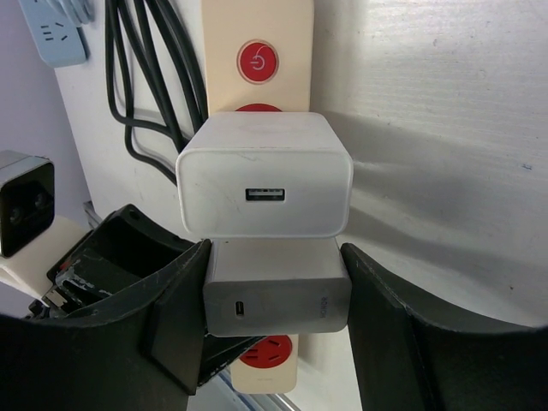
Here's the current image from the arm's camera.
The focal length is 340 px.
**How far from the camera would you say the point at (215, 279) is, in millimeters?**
The point at (215, 279) lies at roughly 114 millimeters from the camera.

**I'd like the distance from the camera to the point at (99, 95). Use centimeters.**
The point at (99, 95) lies at roughly 40.5 centimeters from the camera.

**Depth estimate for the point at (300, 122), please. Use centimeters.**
The range from the camera to the point at (300, 122) is 12.6 centimeters.

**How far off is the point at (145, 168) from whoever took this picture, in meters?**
The point at (145, 168) appears at a camera distance of 0.370 meters.

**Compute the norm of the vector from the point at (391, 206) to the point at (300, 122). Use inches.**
The estimated distance from the point at (300, 122) to the point at (391, 206) is 2.6 inches.

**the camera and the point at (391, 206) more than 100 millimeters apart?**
yep

